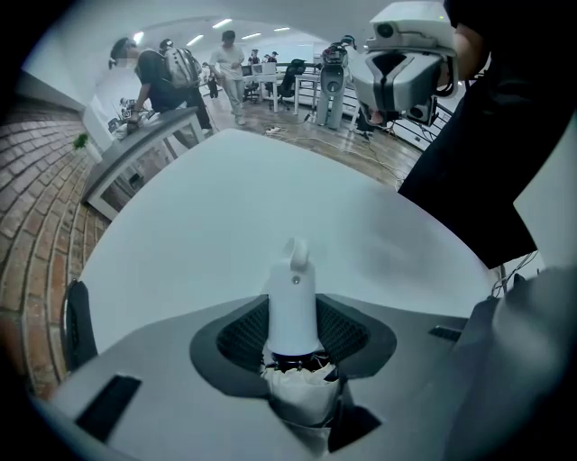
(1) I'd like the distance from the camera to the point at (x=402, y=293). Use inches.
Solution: Around 4.6 in.
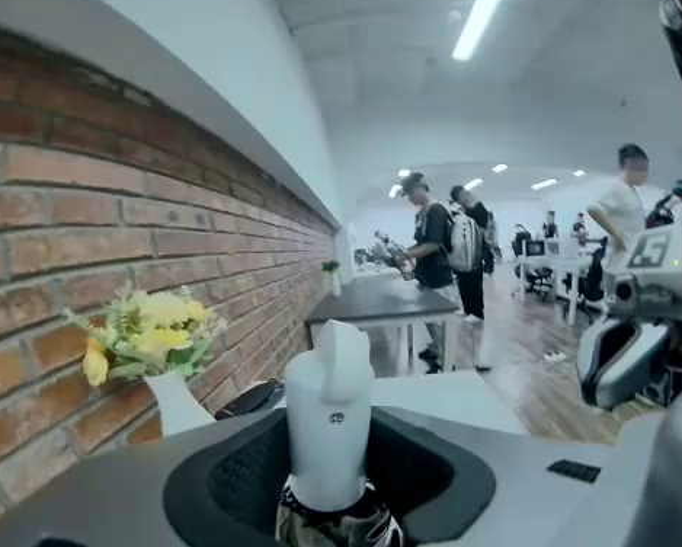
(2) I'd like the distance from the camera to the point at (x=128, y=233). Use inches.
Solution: Around 10.2 in.
